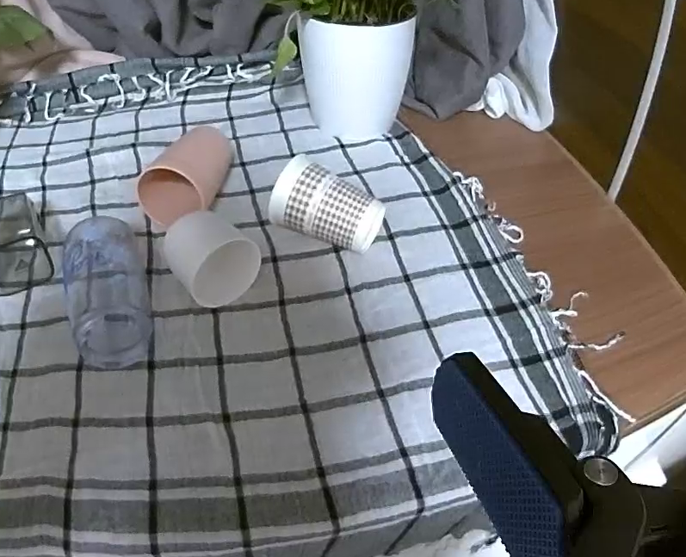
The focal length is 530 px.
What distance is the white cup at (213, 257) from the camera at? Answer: The white cup at (213, 257) sits about 41.0 centimetres away.
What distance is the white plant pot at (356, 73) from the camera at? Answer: The white plant pot at (356, 73) sits about 55.5 centimetres away.
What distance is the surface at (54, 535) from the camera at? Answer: The surface at (54, 535) sits about 29.5 centimetres away.
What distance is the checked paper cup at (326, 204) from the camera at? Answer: The checked paper cup at (326, 204) sits about 46.9 centimetres away.
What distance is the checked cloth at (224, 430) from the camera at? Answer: The checked cloth at (224, 430) sits about 37.0 centimetres away.
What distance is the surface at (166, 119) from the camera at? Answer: The surface at (166, 119) sits about 64.6 centimetres away.
